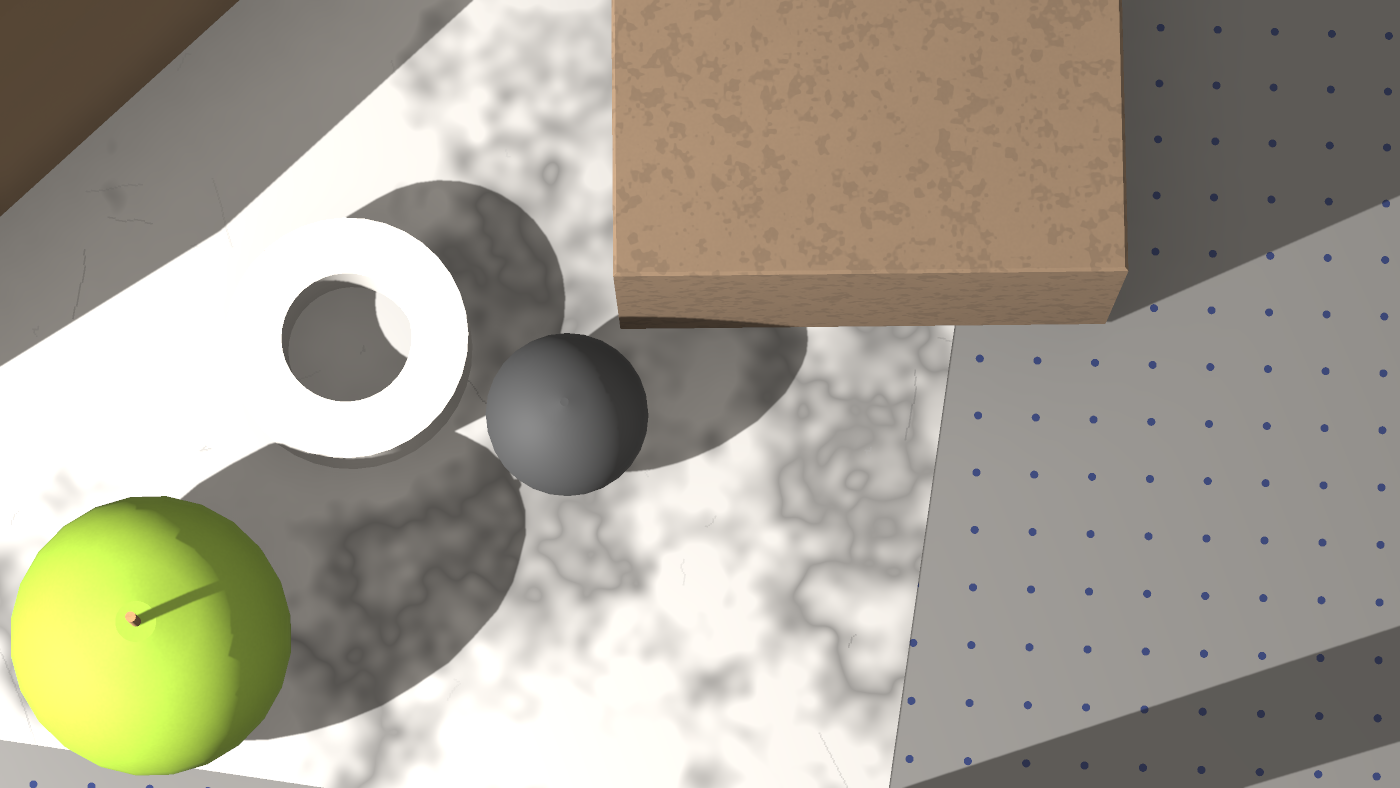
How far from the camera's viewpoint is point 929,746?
1203 mm

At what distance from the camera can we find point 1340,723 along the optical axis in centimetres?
120.3

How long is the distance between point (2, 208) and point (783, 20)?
20.9 centimetres

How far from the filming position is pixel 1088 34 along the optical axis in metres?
1.155

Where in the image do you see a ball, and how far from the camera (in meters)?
(567, 414), 1.176 meters

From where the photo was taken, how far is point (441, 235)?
48.18 inches

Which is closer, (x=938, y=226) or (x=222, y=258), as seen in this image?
(x=938, y=226)

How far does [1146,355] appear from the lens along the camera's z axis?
121.8 cm

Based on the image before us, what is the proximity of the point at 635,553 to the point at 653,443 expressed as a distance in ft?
0.092

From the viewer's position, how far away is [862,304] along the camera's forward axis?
1188 mm

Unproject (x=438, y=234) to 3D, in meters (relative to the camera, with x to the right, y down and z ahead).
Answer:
(-0.065, -0.040, 1.224)

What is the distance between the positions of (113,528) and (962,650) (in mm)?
212

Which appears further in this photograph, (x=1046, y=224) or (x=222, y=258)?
(x=222, y=258)

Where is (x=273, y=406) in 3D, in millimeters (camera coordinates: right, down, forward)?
(-105, 3, 1198)

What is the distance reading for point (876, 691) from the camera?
120.5 centimetres

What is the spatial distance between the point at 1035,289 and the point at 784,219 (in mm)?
66

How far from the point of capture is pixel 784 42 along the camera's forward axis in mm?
1155
